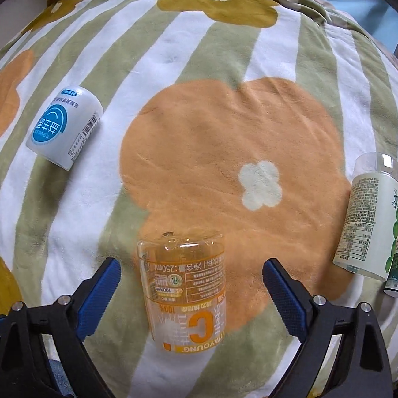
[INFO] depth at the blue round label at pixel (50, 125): 12 centimeters
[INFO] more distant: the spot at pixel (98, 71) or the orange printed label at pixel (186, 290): the spot at pixel (98, 71)
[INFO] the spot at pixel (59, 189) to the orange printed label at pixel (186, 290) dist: 17 centimeters
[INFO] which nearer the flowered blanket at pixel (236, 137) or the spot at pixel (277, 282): the spot at pixel (277, 282)
